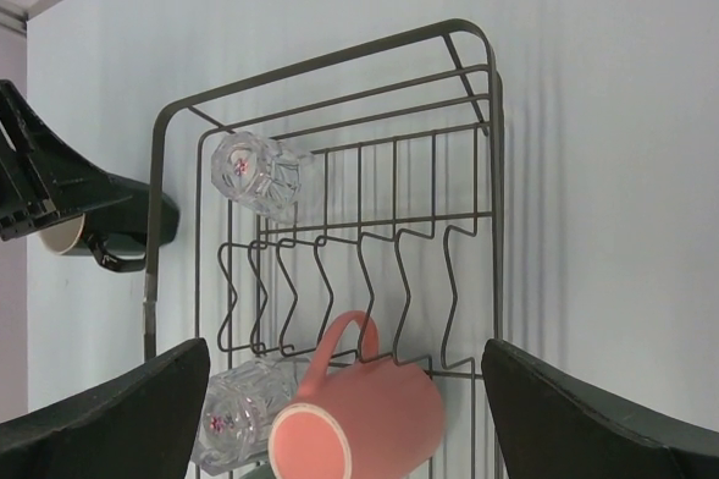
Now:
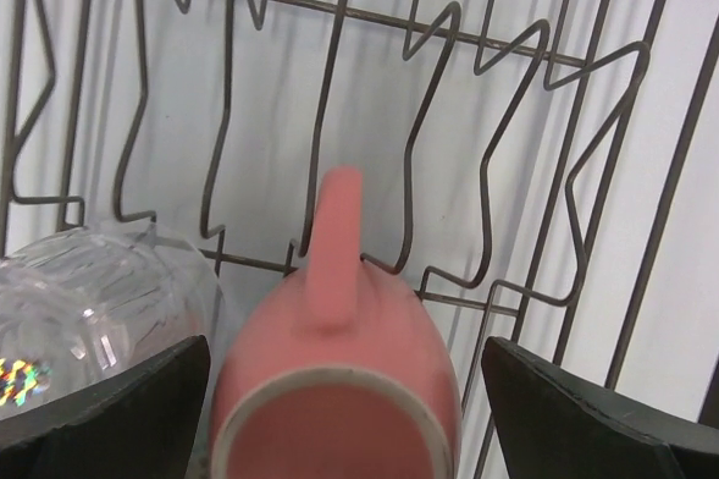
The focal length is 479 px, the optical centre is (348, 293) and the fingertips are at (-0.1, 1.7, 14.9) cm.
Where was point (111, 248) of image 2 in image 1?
[259, 367]
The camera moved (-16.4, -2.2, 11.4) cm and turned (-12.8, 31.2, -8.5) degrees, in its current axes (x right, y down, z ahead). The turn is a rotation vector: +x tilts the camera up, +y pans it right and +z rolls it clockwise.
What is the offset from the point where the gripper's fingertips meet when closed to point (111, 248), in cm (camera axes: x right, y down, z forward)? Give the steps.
Same point in image 1: (259, 367)
Lens distortion: small
Corrected for the turn = (259, 367) rotated by (12.8, -31.2, 8.5) degrees = (-83, 221)
Shift in x = -83 − 111 = -194 px
Pixels from centre = -83 − 348 = -431 px
Depth = (focal length × move right − pixels from centre × move ahead) ÷ shift = (479 × (-16.4) − (-431) × 11.4) ÷ (-194) = (-7855.6 − (-4913.4)) ÷ (-194) = -2942.2 ÷ (-194) = 15.2 cm
Right of the camera = (x − centre x) × depth ÷ focal length = (111 − 348) × 15.2 ÷ 479 = -7.5 cm
Down from the camera = (y − centre y) × depth ÷ focal length = (248 − 293) × 15.2 ÷ 479 = -1.4 cm
Offset = (right, down, depth) − fingertips = (-7.5, -1.4, 15.2) − (-0.1, 1.7, 14.9) = (-7.4, -3.1, 0.3) cm
Is that point where the fingertips would close? no
